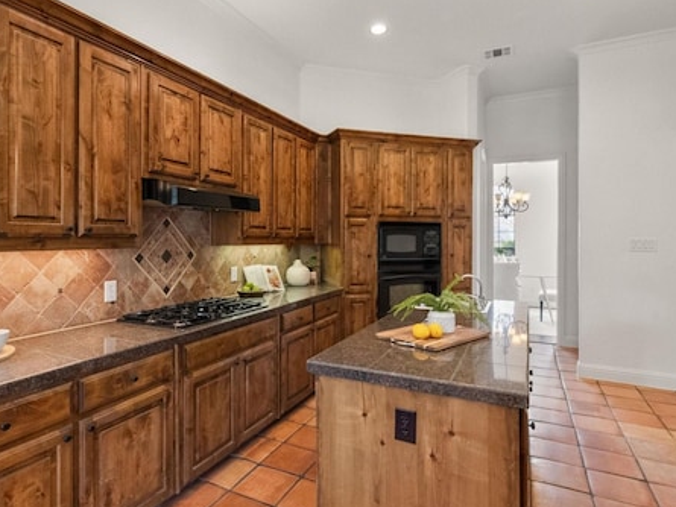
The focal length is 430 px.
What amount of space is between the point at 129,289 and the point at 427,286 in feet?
10.1

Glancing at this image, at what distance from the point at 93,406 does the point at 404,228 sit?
11.3 feet

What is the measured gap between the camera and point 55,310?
218cm

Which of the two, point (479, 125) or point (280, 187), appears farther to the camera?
point (479, 125)

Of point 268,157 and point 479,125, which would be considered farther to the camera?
point 479,125

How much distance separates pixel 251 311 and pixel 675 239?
4006mm

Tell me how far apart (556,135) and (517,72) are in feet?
3.85

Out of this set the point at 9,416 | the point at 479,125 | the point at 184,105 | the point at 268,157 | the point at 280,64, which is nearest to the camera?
the point at 9,416

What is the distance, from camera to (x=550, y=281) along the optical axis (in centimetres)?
948

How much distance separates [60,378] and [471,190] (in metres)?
4.21

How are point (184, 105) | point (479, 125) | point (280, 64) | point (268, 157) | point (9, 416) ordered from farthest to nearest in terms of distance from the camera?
point (479, 125)
point (280, 64)
point (268, 157)
point (184, 105)
point (9, 416)

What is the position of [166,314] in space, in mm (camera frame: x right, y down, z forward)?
(-1075, 378, 2592)

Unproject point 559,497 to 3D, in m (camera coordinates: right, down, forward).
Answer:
(1.21, 1.34, 2.52)

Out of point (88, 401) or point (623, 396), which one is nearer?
point (88, 401)

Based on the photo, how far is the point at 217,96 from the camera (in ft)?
9.69

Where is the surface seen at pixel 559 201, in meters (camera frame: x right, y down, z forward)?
(2.87, -0.70, 5.77)

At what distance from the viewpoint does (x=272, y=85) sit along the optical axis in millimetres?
4216

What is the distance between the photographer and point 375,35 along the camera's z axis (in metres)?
4.02

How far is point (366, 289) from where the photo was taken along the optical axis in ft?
14.5

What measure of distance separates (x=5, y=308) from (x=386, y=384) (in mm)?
1825

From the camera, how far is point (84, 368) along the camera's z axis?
1.71m

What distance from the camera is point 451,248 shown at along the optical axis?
4.67 meters

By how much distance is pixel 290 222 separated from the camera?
156 inches
